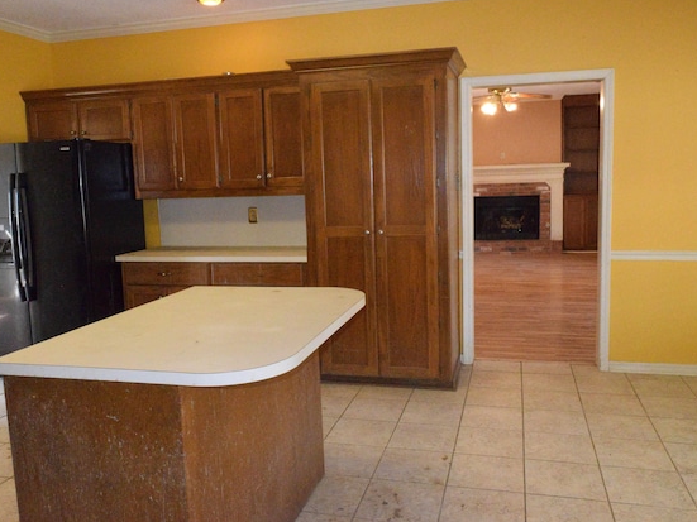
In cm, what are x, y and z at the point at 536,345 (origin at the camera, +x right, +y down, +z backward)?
(149, 67, -484)

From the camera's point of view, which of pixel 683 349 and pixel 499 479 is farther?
pixel 683 349

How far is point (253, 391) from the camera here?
2.11 m

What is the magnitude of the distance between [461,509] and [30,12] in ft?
14.0

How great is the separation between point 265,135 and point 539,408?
251 centimetres

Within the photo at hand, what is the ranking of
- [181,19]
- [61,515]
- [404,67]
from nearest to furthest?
[61,515] → [404,67] → [181,19]

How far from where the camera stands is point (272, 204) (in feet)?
15.4

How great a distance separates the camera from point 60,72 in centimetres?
496

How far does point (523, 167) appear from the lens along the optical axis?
10372mm

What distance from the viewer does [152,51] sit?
475cm

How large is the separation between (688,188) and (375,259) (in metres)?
2.05

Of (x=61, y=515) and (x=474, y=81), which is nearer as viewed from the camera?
(x=61, y=515)

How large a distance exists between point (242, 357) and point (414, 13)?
326cm

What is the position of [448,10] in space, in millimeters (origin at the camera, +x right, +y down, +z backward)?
(677, -1696, -4134)

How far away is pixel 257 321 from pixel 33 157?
282 cm

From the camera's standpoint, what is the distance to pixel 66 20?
4530 mm

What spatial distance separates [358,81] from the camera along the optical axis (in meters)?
3.71

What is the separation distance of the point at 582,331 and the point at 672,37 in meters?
2.43

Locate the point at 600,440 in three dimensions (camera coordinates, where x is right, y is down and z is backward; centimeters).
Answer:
(126, 90, -308)

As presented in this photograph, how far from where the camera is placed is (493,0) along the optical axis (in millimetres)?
4052

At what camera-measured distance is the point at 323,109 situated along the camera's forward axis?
12.4ft

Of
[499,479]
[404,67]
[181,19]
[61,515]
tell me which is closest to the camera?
[61,515]
